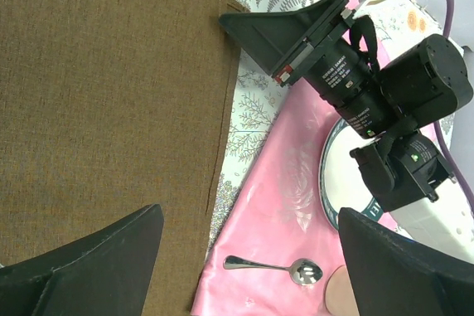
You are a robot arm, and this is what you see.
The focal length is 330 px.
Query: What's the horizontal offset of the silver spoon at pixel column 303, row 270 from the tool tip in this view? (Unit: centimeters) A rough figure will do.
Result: 7 cm to the right
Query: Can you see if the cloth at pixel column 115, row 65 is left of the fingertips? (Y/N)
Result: Y
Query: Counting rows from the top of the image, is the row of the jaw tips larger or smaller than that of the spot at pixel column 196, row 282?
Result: smaller
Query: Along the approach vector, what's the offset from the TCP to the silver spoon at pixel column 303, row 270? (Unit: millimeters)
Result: 107 mm
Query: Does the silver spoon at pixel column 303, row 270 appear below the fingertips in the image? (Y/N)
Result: Y
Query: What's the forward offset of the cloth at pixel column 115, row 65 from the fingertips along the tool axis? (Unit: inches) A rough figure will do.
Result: 7 in
